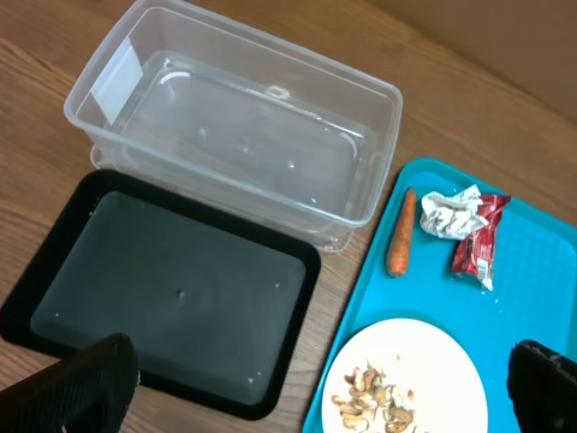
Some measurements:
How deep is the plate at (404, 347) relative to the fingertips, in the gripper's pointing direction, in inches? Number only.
10.7
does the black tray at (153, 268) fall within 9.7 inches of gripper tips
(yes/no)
no
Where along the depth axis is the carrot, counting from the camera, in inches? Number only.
18.6
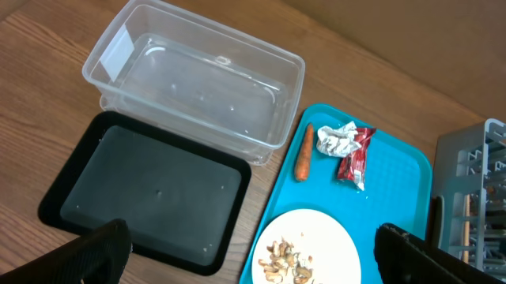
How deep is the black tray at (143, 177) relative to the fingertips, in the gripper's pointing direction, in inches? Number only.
11.3
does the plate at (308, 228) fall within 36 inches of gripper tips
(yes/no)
yes
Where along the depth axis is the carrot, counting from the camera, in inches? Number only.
19.3
